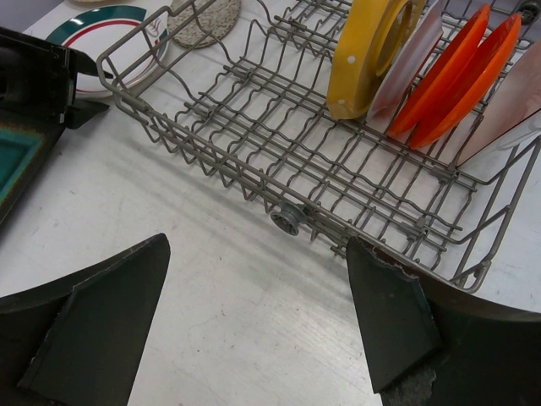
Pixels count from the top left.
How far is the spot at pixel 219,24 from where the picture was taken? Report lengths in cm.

Around 51.8 centimeters.

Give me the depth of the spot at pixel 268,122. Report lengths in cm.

Roughly 42.9 centimeters.

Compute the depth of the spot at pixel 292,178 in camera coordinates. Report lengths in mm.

It's roughly 382 millimeters from the lens.

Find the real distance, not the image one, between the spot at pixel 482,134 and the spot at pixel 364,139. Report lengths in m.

Looks like 0.125 meters.

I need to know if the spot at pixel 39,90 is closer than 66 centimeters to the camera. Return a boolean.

True

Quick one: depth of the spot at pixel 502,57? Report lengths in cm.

Roughly 27.5 centimeters.

